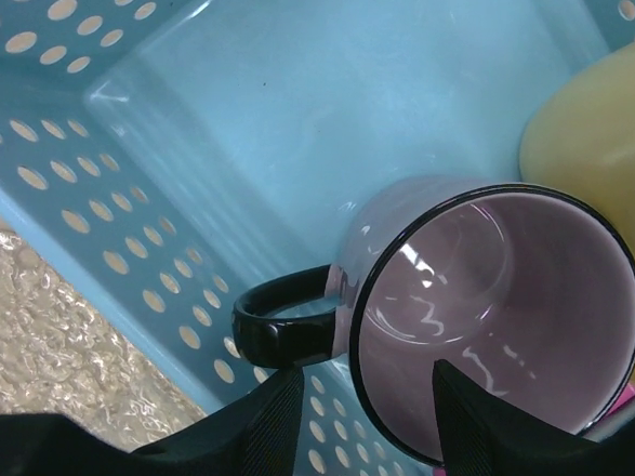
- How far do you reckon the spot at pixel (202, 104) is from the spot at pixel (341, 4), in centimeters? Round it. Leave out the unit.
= 7
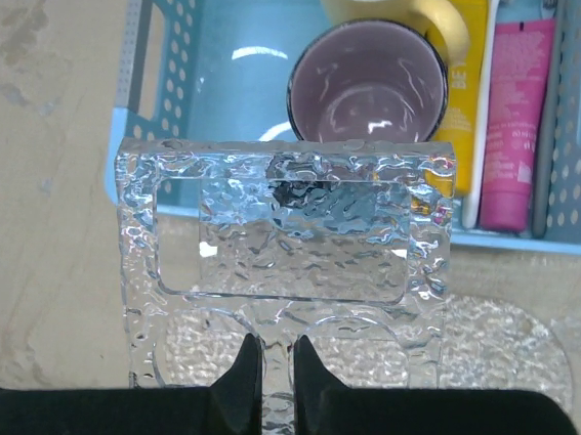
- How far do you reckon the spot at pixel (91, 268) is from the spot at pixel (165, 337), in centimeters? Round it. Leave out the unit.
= 26
